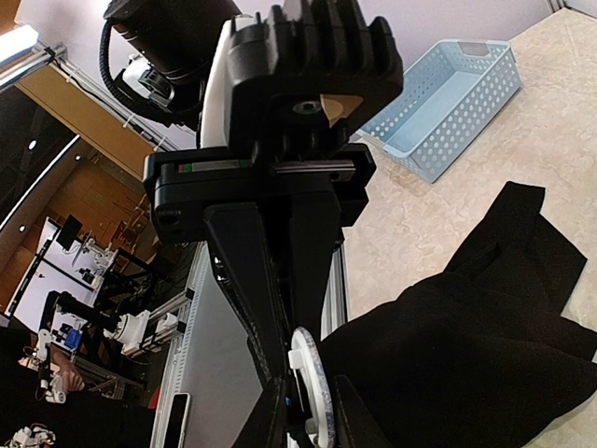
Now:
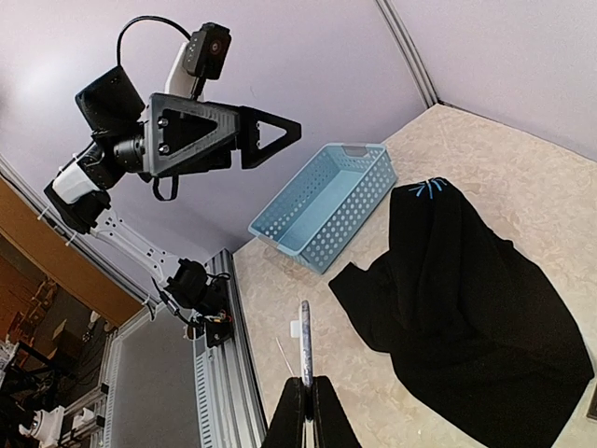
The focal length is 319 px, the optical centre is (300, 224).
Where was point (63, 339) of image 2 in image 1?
[163, 244]
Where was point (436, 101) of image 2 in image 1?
[562, 5]
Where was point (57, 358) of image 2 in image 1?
[155, 263]
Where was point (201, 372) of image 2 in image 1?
hidden
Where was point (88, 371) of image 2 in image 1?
[184, 275]
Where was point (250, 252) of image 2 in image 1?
hidden
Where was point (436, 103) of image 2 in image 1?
[562, 7]
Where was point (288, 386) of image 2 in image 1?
on the gripper
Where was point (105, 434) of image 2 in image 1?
[185, 340]
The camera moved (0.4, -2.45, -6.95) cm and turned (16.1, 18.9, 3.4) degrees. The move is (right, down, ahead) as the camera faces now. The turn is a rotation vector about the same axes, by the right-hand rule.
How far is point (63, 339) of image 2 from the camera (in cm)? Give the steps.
Same point in image 1: (163, 244)
Lens distortion: too large to triangulate
Depth: about 277.0 cm
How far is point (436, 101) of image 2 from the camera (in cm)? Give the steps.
Same point in image 1: (562, 5)
Lens distortion: too large to triangulate
Depth: about 80.9 cm
